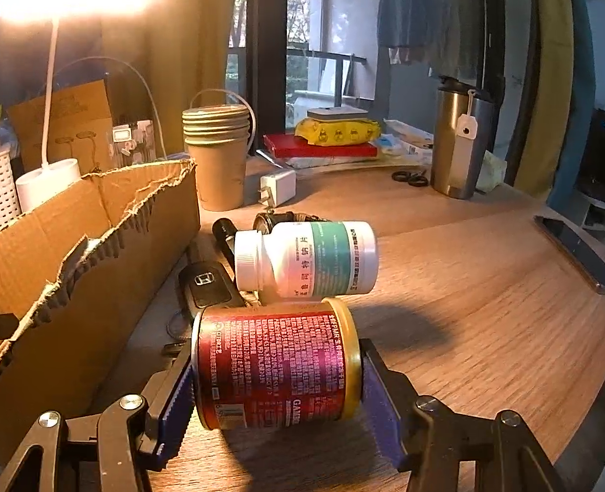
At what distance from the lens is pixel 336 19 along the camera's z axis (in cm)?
204.2

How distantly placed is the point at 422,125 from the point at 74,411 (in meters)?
2.590

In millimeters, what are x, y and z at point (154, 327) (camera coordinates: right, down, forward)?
(-96, 52, 173)

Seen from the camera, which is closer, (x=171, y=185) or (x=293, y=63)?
(x=171, y=185)

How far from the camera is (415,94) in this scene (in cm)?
206.6

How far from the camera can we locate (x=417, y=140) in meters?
0.528

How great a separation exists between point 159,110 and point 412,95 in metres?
2.230

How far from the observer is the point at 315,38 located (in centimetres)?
223.4

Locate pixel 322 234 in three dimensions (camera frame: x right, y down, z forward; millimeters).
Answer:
(10, -6, 158)

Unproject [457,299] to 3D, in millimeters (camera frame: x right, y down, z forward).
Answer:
(121, 39, 210)

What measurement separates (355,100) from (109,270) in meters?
2.445

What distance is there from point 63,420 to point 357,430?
0.407 ft

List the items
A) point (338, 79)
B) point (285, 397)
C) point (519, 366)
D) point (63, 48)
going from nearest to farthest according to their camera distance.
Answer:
point (285, 397)
point (519, 366)
point (63, 48)
point (338, 79)

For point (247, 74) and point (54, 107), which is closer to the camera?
point (54, 107)

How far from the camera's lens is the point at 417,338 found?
177mm

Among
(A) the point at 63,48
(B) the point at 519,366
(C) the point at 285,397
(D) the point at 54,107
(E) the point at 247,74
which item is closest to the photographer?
(C) the point at 285,397

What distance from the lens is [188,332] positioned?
17.2 cm

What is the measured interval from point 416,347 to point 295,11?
2.877 metres

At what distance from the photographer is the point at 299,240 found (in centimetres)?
15.5

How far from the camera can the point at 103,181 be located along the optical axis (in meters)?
0.254

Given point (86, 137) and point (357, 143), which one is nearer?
point (86, 137)

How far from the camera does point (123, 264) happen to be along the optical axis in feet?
0.470

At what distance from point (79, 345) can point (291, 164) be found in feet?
1.344
